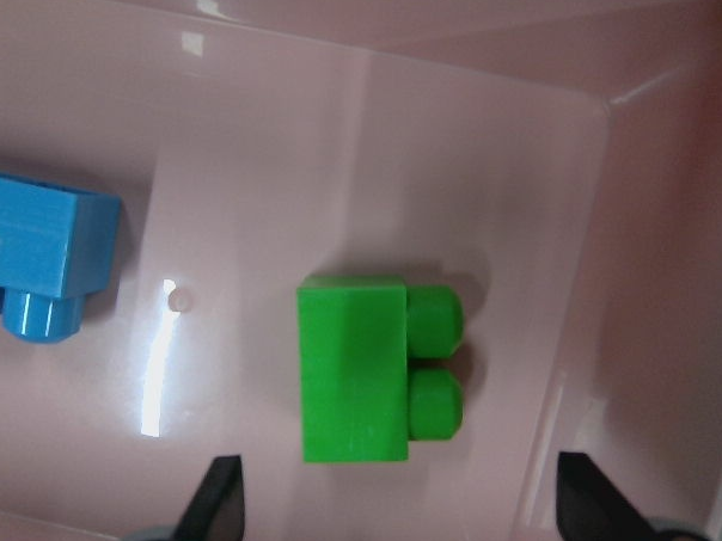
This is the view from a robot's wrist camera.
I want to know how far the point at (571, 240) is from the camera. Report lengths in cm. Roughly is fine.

about 22 cm

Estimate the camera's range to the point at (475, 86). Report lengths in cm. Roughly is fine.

about 22 cm

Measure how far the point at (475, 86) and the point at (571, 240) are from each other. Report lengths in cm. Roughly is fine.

about 7 cm

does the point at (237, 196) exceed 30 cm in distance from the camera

nope

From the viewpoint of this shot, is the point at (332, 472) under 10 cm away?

nope

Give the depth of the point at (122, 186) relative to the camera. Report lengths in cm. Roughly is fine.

about 23 cm

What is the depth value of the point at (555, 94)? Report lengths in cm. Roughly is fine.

about 22 cm

